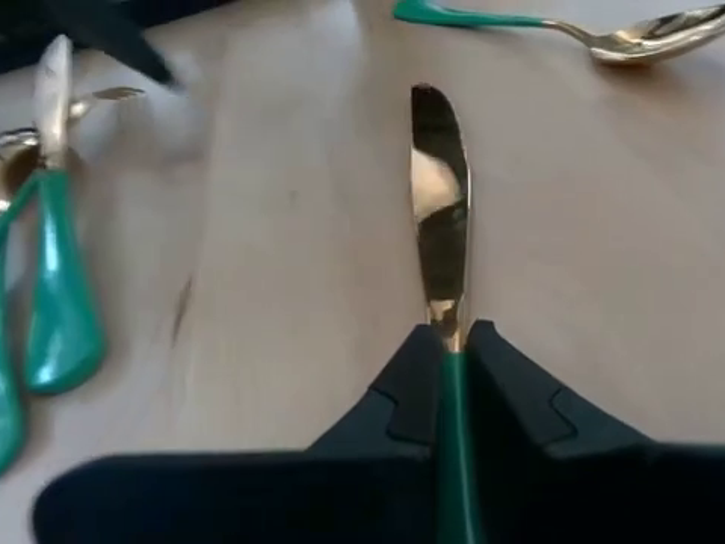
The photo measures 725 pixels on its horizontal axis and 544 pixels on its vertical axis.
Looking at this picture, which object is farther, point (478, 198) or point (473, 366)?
point (478, 198)

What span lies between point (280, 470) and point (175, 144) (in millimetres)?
169

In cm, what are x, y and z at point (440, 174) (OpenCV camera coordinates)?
(2.2, -2.7, 13.6)

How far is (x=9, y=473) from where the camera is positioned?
11.5 cm

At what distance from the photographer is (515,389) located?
0.241ft

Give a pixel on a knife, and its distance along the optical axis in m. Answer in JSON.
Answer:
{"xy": [437, 197], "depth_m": 0.131}

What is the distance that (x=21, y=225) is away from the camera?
0.168 meters

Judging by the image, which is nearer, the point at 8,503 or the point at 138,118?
the point at 8,503

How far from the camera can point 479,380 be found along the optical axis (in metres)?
0.084

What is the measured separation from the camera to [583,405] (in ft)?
0.221

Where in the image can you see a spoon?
(635, 35)

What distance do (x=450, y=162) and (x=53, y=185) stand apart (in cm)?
12.6

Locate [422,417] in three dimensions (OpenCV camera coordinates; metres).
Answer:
(0.008, 0.019, 0.065)

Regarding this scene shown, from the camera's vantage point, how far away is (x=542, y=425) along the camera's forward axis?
63 millimetres

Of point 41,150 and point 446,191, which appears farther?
point 41,150

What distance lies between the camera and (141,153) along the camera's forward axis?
0.183 m

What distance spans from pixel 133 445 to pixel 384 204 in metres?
0.085

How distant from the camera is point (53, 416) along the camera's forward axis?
4.80 inches
